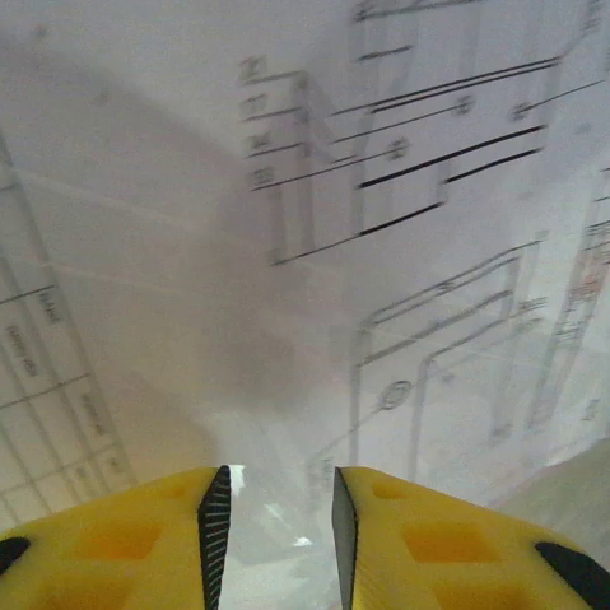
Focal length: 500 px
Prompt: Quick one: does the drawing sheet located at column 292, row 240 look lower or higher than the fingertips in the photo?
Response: higher

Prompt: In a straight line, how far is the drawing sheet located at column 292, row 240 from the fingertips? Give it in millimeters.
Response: 42 mm

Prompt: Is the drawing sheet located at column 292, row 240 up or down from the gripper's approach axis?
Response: up

